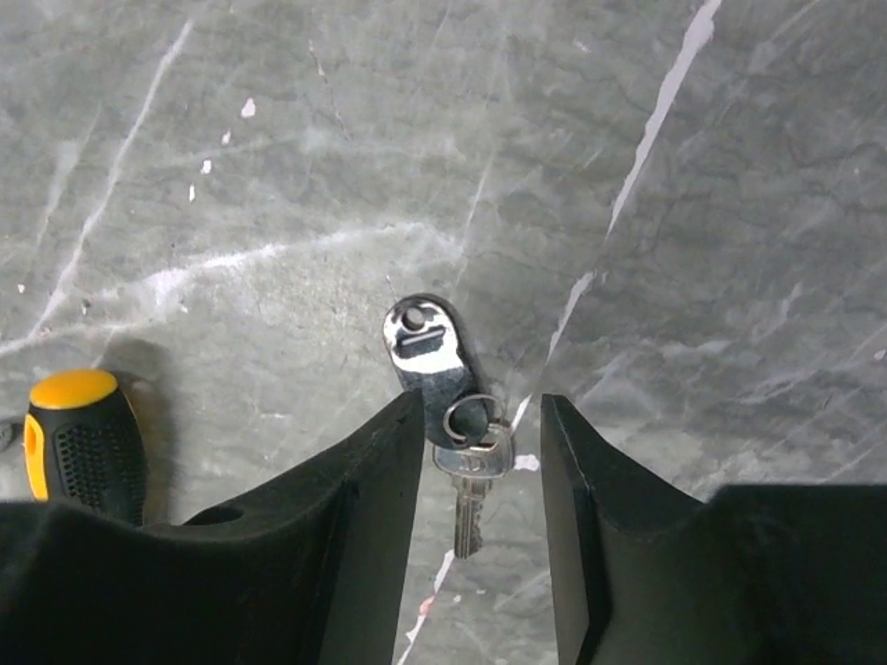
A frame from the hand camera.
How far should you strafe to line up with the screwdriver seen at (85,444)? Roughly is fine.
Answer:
Roughly 11 centimeters left.
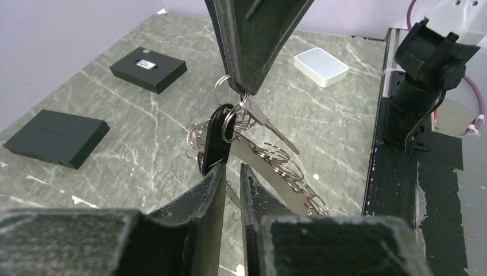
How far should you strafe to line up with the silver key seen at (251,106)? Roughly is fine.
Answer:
Roughly 1 centimeter right.
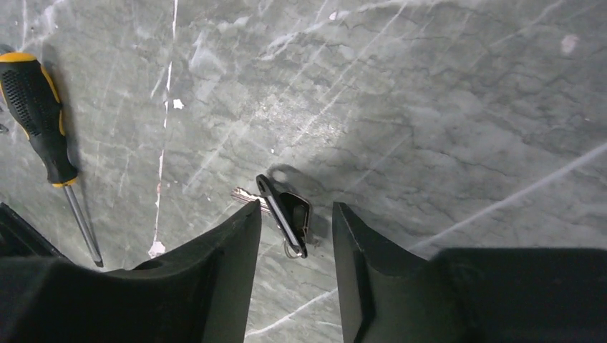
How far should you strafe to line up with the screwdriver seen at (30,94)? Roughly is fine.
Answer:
Roughly 19 centimeters left.
